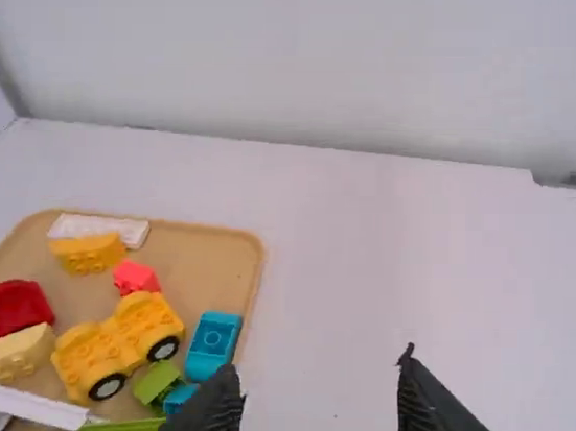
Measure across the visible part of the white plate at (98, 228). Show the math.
Actual size ≈ 10.4 cm
Edges: (50, 226), (147, 235)
Apparent size = √((147 - 50)² + (235 - 226)²) = 97 px
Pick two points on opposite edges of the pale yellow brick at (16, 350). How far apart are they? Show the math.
Actual size ≈ 3.7 cm
Edges: (11, 334), (25, 376)
Apparent size = √((25 - 11)² + (376 - 334)²) = 44 px
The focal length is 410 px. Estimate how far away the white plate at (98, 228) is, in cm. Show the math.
Depth = focal length · actual size / apparent size = 410 · 10.4 / 97 = 44.0 cm
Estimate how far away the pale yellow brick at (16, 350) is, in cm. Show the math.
Depth = focal length · actual size / apparent size = 410 · 3.7 / 44 = 34.5 cm
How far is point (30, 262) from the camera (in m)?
0.41
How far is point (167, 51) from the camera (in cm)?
51.4
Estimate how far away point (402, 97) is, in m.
0.52
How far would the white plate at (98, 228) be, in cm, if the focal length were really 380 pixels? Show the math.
Depth = focal length · actual size / apparent size = 380 · 10.4 / 97 = 40.7 cm
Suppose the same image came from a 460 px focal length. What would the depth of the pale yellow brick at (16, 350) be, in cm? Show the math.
Depth = focal length · actual size / apparent size = 460 · 3.7 / 44 = 38.7 cm
